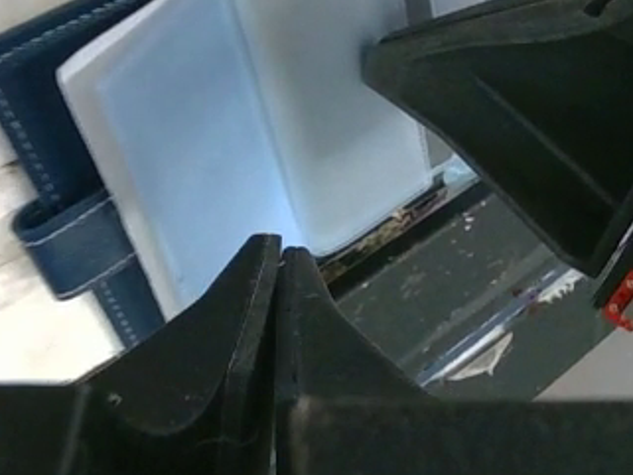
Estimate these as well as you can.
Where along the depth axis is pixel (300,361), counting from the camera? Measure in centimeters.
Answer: Close to 9.0 centimeters.
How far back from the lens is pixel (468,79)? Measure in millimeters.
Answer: It's roughly 184 millimeters from the lens.
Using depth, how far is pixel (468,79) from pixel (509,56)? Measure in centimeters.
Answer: About 1.4 centimeters apart.
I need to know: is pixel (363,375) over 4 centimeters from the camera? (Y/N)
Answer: Y
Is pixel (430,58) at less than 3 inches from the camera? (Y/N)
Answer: N
